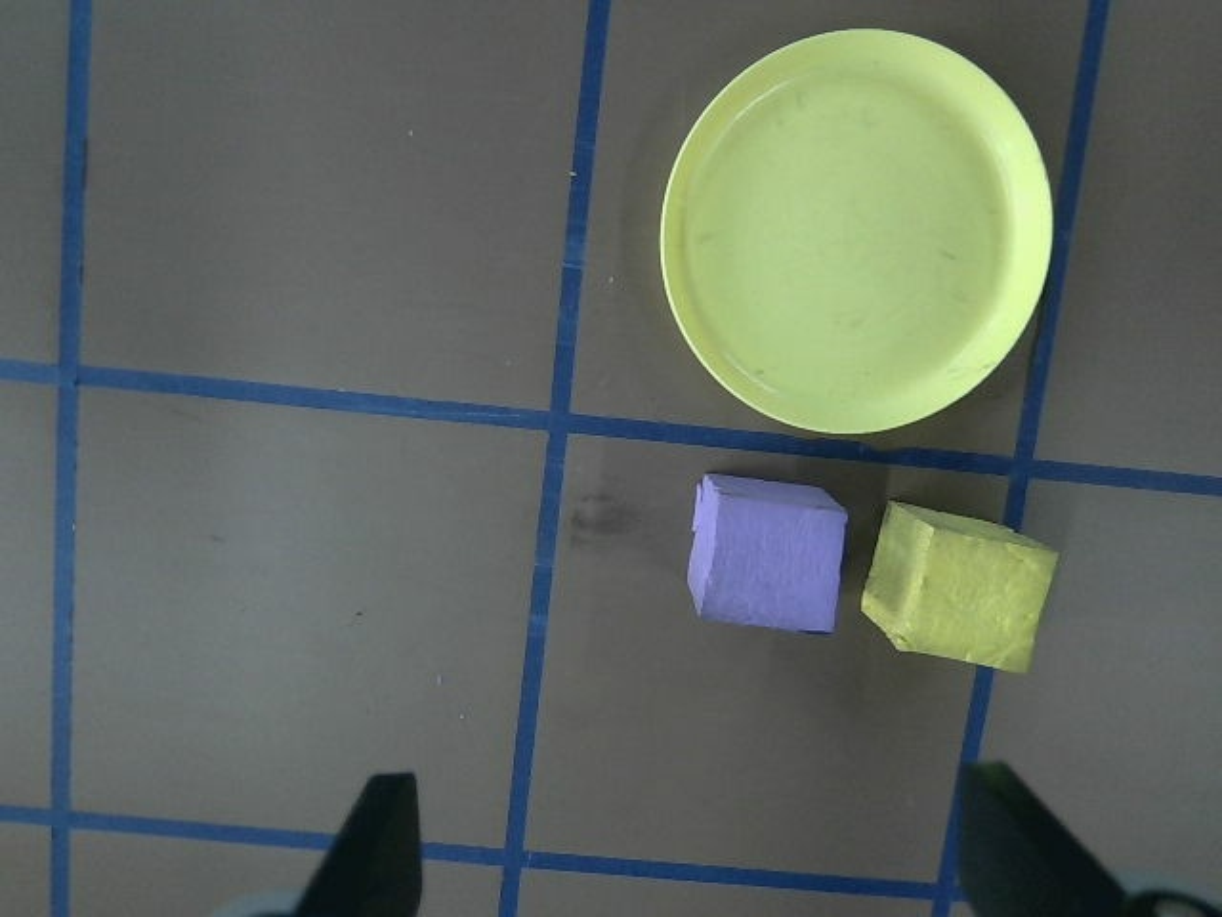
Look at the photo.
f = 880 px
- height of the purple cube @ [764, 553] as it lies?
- 5.9cm
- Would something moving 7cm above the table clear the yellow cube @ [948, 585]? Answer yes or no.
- yes
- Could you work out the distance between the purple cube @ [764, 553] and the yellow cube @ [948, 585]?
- 8.4cm
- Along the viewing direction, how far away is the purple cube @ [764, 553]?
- 39.5cm
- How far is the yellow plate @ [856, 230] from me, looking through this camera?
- 42.7cm
